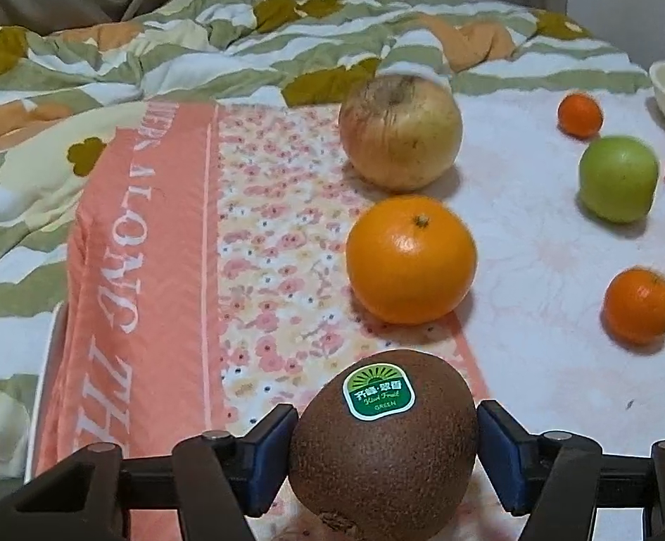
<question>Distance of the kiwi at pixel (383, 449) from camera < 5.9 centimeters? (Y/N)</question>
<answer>N</answer>
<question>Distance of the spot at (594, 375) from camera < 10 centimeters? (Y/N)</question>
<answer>N</answer>
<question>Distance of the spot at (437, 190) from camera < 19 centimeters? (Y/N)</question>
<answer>N</answer>
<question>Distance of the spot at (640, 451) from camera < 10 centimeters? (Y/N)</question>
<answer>N</answer>
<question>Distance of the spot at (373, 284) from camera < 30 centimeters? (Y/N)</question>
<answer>Y</answer>
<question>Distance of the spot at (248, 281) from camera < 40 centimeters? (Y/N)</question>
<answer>Y</answer>
